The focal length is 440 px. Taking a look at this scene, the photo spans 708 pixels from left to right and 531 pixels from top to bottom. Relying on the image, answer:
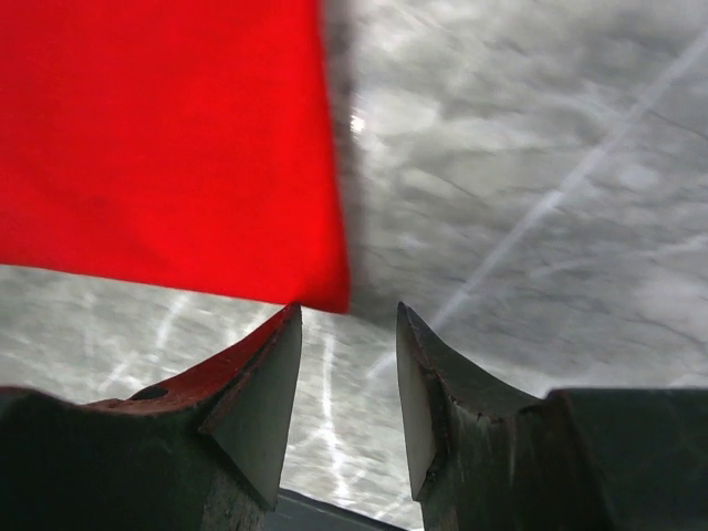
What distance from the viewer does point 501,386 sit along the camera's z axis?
0.268ft

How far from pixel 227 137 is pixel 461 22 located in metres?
0.072

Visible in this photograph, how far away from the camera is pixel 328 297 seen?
156 mm

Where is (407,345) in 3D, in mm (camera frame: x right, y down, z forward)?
(12, 21, 113)

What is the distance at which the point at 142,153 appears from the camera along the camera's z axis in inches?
5.46

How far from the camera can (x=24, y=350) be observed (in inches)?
8.92

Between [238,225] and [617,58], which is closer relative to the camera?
[617,58]

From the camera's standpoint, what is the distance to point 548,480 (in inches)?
1.41

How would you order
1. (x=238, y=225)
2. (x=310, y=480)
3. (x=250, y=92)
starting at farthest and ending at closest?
1. (x=310, y=480)
2. (x=238, y=225)
3. (x=250, y=92)

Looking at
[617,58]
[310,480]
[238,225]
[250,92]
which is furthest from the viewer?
[310,480]

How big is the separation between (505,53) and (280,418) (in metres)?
0.109

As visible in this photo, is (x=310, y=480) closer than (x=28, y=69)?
No

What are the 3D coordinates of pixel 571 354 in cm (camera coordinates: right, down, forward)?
(7.0, 3.1, 14.5)

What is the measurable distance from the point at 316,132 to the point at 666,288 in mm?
111

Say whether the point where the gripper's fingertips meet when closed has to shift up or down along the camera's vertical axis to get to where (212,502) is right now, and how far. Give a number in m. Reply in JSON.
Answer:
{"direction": "down", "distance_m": 0.021}

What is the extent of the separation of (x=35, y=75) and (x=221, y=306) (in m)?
0.096

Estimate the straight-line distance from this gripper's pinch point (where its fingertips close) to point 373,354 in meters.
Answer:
0.026

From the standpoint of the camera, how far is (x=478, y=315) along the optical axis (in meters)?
0.146

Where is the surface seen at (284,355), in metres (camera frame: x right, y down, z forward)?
(-0.022, 0.026, 0.122)

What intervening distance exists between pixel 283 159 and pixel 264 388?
0.067 metres

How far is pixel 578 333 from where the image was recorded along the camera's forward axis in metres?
0.141

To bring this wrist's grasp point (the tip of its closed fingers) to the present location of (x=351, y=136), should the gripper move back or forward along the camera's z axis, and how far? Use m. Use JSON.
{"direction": "back", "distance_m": 0.024}

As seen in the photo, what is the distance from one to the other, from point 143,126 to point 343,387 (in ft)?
0.397

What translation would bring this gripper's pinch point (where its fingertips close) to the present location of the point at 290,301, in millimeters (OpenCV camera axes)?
(-21, -4, 11)

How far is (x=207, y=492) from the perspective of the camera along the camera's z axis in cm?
6.7

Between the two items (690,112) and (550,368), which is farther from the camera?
(550,368)

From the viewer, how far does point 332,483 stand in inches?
8.72
